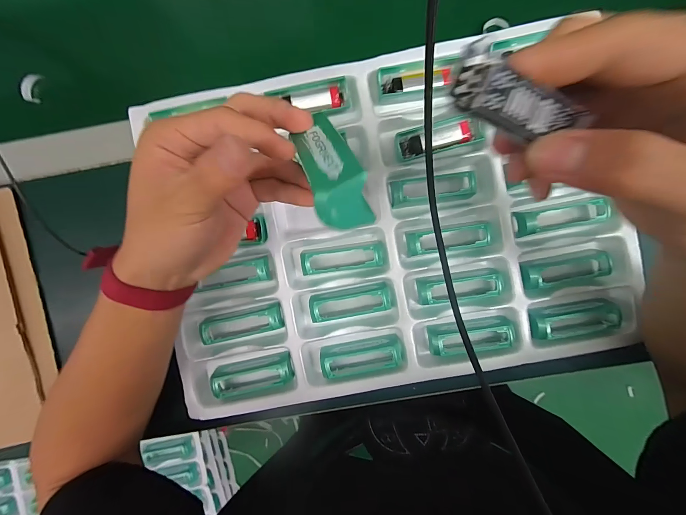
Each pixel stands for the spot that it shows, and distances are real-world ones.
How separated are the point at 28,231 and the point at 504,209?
0.498 metres

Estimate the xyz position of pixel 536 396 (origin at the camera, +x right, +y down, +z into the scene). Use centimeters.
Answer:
(66.7, 48.1, 104.5)

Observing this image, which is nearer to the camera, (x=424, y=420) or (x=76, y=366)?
(x=76, y=366)

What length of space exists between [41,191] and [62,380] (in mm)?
239

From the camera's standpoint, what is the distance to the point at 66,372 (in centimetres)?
22.4

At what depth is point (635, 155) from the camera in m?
0.094

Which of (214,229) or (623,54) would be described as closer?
(623,54)

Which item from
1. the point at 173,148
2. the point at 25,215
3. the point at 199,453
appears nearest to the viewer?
the point at 173,148

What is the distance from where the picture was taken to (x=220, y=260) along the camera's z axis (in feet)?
0.697

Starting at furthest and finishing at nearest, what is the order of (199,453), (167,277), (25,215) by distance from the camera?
(199,453) > (25,215) > (167,277)

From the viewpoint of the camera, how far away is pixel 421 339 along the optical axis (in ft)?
1.041

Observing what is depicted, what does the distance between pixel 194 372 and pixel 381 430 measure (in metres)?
0.194

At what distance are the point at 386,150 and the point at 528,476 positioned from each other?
28.4 centimetres

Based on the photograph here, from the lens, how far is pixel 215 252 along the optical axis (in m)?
0.205

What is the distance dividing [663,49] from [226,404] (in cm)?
36.9

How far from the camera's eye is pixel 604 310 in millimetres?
296

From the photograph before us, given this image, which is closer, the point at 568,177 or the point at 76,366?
the point at 568,177

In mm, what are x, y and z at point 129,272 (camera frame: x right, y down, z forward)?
(-131, 9, 185)

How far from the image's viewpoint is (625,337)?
28.6 centimetres

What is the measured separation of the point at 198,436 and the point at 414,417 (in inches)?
17.17

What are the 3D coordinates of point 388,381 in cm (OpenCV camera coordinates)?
(4.6, 12.4, 30.3)

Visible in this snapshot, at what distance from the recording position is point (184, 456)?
20.84 inches

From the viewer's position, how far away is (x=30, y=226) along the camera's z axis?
1.085 feet
